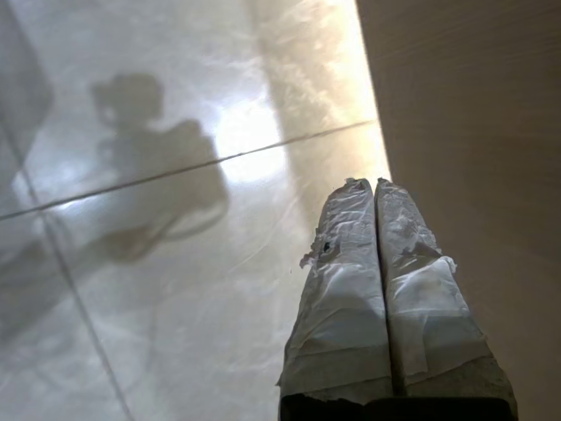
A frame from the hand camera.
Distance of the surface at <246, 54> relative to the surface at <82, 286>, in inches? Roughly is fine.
Approximately 15 inches.

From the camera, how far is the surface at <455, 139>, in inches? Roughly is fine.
The surface at <455, 139> sits about 13 inches away.

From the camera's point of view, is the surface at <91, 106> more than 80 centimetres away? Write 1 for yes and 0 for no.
0

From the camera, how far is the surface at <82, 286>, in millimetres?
Maybe 609 millimetres.

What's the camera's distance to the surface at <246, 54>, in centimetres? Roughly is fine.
Maybe 59 centimetres.

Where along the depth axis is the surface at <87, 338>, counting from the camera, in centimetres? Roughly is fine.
Close to 62 centimetres.

